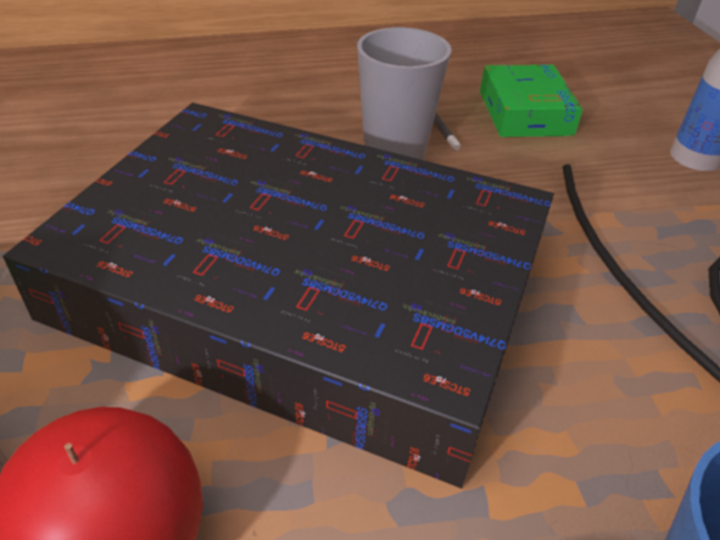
Between the surface at (x=150, y=238) and the surface at (x=677, y=89), how much farther out is the latter in inches?
Roughly 10.8 inches.
How far into the scene is the surface at (x=85, y=524), counting from the camera in inches?
Roughly 8.9 inches.
How far back from the lens is the cup at pixel (x=401, y=89) in inches?
Roughly 17.8 inches.
Give the range difference of the surface at (x=288, y=144) relative to the surface at (x=377, y=402). Answer in inches.
Roughly 5.6 inches.
Is it the surface at (x=651, y=309) or the box at pixel (x=297, y=279) that's farther from the camera?
The surface at (x=651, y=309).
what is distance of the surface at (x=398, y=54) to the camera
Answer in inches.
Roughly 19.7 inches.
